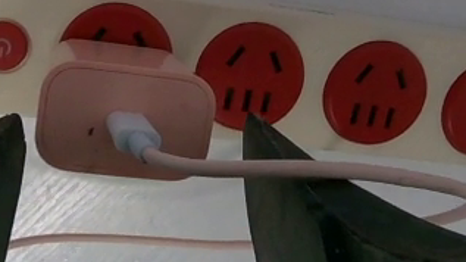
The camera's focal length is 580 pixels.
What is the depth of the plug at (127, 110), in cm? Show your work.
True span ≈ 4.2 cm
Opposite edges: (40, 101), (212, 120)
Span in pixels = sqrt((212 - 40)^2 + (120 - 101)^2) = 173 px
Depth = focal length * true span / span in pixels = 580 * 4.2 / 173 = 14.1 cm
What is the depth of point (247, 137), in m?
0.140
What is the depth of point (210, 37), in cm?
18.6
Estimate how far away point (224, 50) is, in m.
0.187
